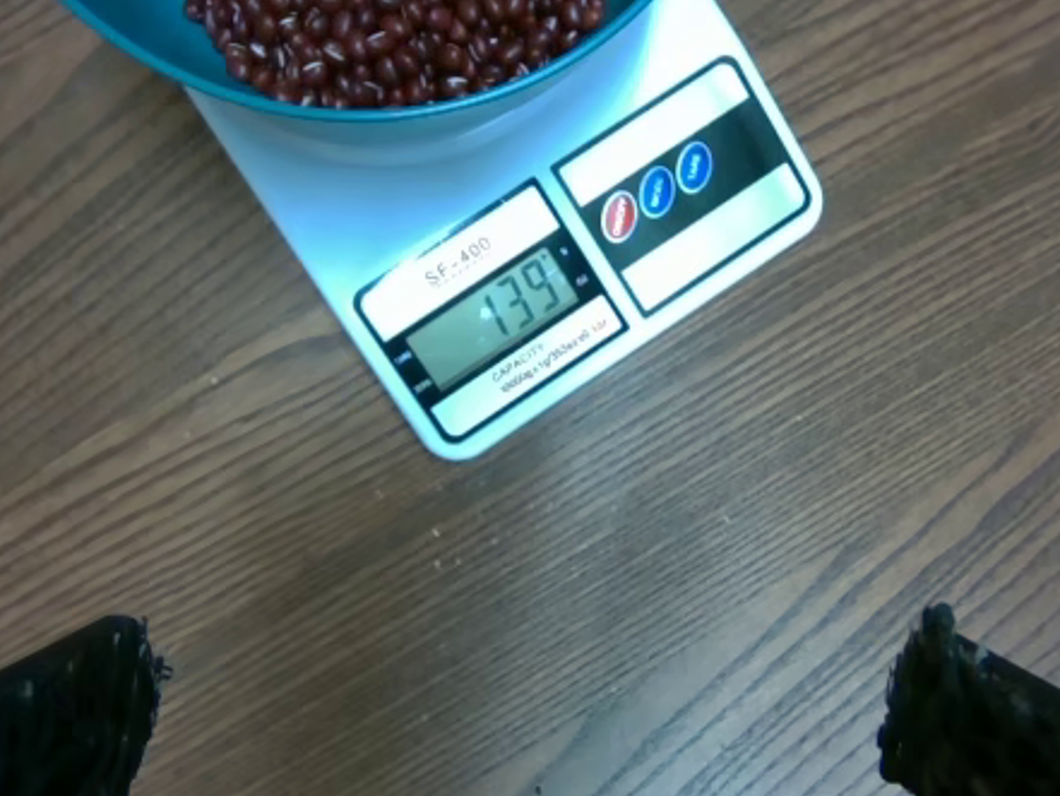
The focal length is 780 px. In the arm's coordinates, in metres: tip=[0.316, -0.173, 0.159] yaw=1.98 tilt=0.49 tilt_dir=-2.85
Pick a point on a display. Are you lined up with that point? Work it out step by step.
Display: at (513, 313)
Where the gripper would land: (502, 501)
Offset right in the image ≈ 0.002 m
Offset up in the image ≈ 0.061 m
Image right, in the arm's axes = (cos(yaw), sin(yaw)) = (cos(1.98), sin(1.98)) = (-0.398, 0.917)
Image up, in the arm's axes = (-sin(yaw), cos(yaw)) = (-0.917, -0.398)
Move = offset right × image right + offset up × image up = 0.002 × (-0.398, 0.917) + 0.061 × (-0.917, -0.398) = (-0.057, -0.022) m
Goal = tip + move = (0.316, -0.173) + (-0.057, -0.022) = (0.259, -0.195) m
Length of the move = √((-0.057)² + (-0.022)²) = 0.061 m
Lined up (within 0.02 m)? 0.061 ≥ 0.02, so no
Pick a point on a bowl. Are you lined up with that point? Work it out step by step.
Bowl: at (489, 97)
Where the gripper would land: (502, 501)
Offset right in the image ≈ -0.006 m
Offset up in the image ≈ 0.096 m
Image right, in the arm's axes = (cos(yaw), sin(yaw)) = (cos(1.98), sin(1.98)) = (-0.398, 0.917)
Image up, in the arm's axes = (-sin(yaw), cos(yaw)) = (-0.917, -0.398)
Move = offset right × image right + offset up × image up = -0.006 × (-0.398, 0.917) + 0.096 × (-0.917, -0.398) = (-0.086, -0.044) m
Goal = tip + move = (0.316, -0.173) + (-0.086, -0.044) = (0.230, -0.217) m
Length of the move = √((-0.086)² + (-0.044)²) = 0.097 m
Lined up (within 0.02 m)? 0.097 ≥ 0.02, so no
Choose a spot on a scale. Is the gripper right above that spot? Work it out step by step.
Scale: at (727, 107)
Where the gripper would land: (502, 501)
Offset right in the image ≈ 0.070 m
Offset up in the image ≈ 0.128 m
Image right, in the arm's axes = (cos(yaw), sin(yaw)) = (cos(1.98), sin(1.98)) = (-0.398, 0.917)
Image up, in the arm's axes = (-sin(yaw), cos(yaw)) = (-0.917, -0.398)
Move = offset right × image right + offset up × image up = 0.070 × (-0.398, 0.917) + 0.128 × (-0.917, -0.398) = (-0.145, 0.013) m
Goal = tip + move = (0.316, -0.173) + (-0.145, 0.013) = (0.171, -0.160) m
Length of the move = √((-0.145)² + 0.013²) = 0.146 m
Lined up (within 0.02 m)? 0.146 ≥ 0.02, so no
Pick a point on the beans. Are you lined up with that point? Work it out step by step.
Beans: at (392, 13)
Where the gripper would land: (502, 501)
Offset right in the image ≈ -0.031 m
Offset up in the image ≈ 0.132 m
Image right, in the arm's axes = (cos(yaw), sin(yaw)) = (cos(1.98), sin(1.98)) = (-0.398, 0.917)
Image up, in the arm's axes = (-sin(yaw), cos(yaw)) = (-0.917, -0.398)
Move = offset right × image right + offset up × image up = -0.031 × (-0.398, 0.917) + 0.132 × (-0.917, -0.398) = (-0.109, -0.081) m
Goal = tip + move = (0.316, -0.173) + (-0.109, -0.081) = (0.207, -0.254) m
Length of the move = √((-0.109)² + (-0.081)²) = 0.136 m
Lined up (within 0.02 m)? 0.136 ≥ 0.02, so no
